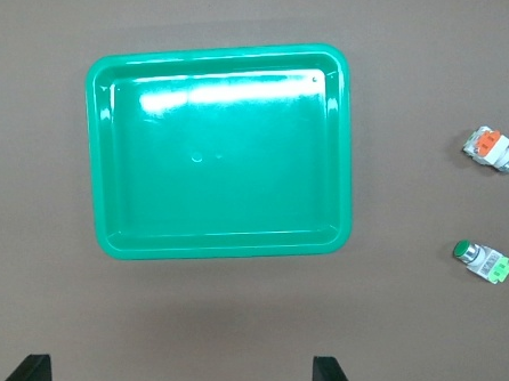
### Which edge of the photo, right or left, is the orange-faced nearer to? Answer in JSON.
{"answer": "right"}

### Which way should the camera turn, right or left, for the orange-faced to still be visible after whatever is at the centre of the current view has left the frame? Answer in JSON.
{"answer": "right"}

